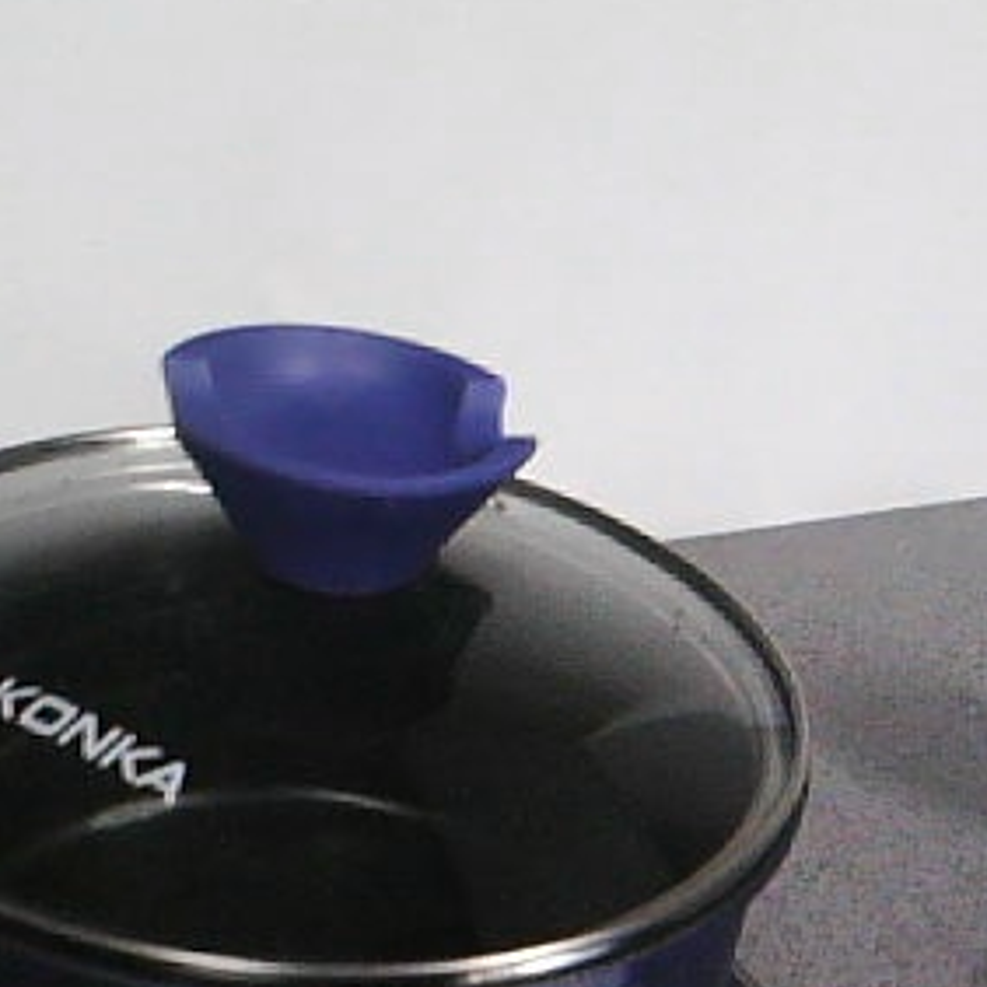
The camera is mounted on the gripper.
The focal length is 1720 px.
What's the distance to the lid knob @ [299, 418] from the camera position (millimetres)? 276mm from the camera.
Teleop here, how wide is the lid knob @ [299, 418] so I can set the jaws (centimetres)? Looks like 4.7cm.
